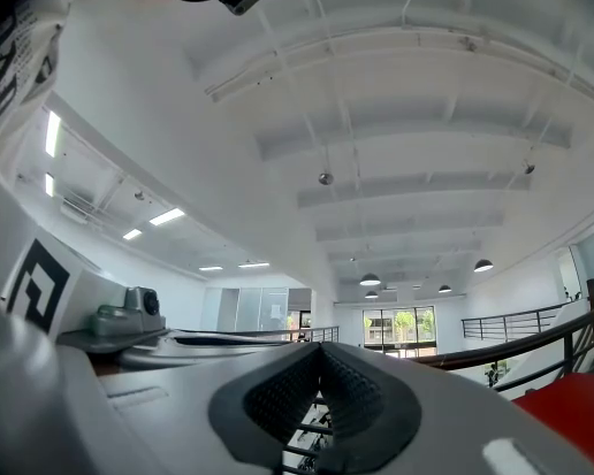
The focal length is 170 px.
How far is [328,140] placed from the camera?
2311 millimetres

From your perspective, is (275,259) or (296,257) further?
(296,257)

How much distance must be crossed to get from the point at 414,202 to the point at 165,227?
7279 mm

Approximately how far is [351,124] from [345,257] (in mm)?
4385

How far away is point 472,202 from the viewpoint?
286.0cm

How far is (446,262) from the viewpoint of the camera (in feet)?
16.697

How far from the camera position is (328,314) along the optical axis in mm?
6442

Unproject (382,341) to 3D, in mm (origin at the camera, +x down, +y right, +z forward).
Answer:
(4238, 3449, 5829)

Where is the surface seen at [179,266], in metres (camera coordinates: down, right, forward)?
(1.048, -4.764, 6.404)

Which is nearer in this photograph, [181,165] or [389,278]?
[181,165]

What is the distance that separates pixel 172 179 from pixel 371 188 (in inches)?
127.17

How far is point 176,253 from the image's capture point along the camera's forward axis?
6.394 meters

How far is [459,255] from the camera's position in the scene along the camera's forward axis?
457.7 centimetres

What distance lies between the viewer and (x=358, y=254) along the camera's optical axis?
18.357 ft

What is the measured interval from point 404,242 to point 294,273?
3.563 meters

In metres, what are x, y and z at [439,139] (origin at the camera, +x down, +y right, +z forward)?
(-1.571, 2.083, 1.981)

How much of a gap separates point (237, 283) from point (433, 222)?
7101 millimetres

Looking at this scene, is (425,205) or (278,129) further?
(425,205)

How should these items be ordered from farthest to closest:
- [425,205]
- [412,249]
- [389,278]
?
[389,278] → [412,249] → [425,205]

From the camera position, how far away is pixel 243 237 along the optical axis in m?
2.338

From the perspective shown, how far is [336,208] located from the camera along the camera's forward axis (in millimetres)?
3985

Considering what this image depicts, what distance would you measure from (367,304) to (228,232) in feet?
20.965

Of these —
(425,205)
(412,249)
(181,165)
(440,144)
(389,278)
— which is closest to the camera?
(181,165)
